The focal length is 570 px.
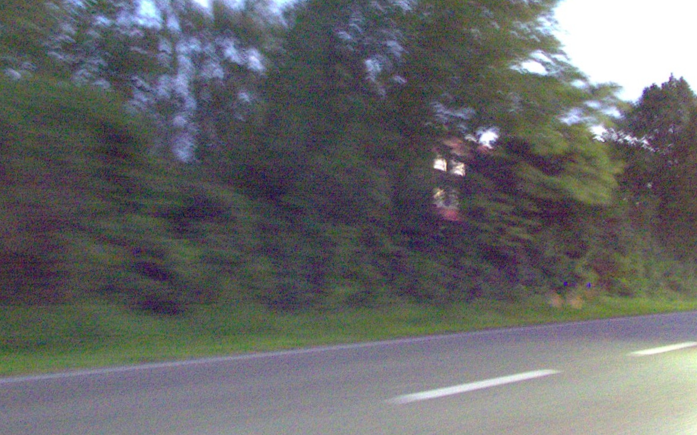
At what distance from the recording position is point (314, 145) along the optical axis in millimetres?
17472

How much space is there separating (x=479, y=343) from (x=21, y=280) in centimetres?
875

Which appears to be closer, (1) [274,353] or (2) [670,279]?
(1) [274,353]

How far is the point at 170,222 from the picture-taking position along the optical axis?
13929 millimetres

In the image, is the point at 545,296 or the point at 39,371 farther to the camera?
the point at 545,296

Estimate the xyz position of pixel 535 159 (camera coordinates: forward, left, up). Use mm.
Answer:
(23791, -7683, 2270)

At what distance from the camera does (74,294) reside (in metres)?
11.2

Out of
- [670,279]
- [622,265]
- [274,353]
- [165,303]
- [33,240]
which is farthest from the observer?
[670,279]

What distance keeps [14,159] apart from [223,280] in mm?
5164

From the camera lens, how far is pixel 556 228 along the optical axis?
25.1 metres

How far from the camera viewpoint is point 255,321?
41.3 ft

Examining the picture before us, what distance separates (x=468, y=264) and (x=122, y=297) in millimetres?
12502

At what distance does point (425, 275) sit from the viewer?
18977mm

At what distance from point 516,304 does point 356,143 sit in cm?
734

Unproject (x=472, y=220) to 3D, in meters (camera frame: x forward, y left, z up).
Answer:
(20.55, -4.44, -0.09)

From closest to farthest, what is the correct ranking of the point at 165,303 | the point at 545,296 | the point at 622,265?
the point at 165,303, the point at 545,296, the point at 622,265

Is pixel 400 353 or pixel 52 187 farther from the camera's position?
pixel 52 187

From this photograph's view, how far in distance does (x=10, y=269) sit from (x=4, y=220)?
865mm

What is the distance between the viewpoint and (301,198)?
16.6 m

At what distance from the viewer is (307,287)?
14979 mm

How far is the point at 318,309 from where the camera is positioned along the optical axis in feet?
51.6

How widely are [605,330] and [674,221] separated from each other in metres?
24.6

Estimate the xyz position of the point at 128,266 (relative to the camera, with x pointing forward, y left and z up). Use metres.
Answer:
(12.48, 4.78, -1.04)
